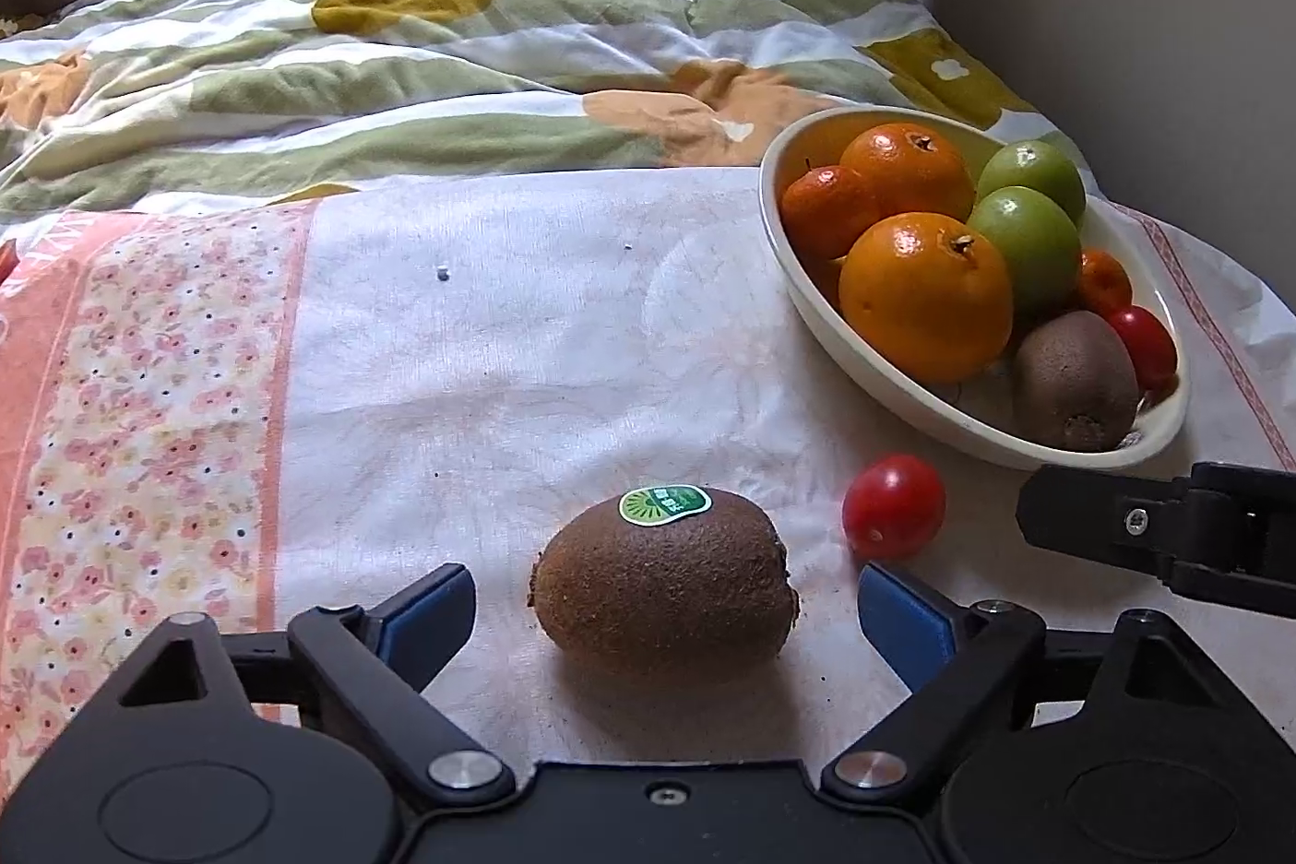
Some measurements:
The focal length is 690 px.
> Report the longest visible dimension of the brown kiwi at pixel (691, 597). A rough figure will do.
6 centimeters
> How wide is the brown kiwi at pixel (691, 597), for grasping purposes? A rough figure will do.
4 centimeters
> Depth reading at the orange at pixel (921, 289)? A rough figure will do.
20 centimeters
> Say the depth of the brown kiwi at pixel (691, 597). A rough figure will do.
15 centimeters
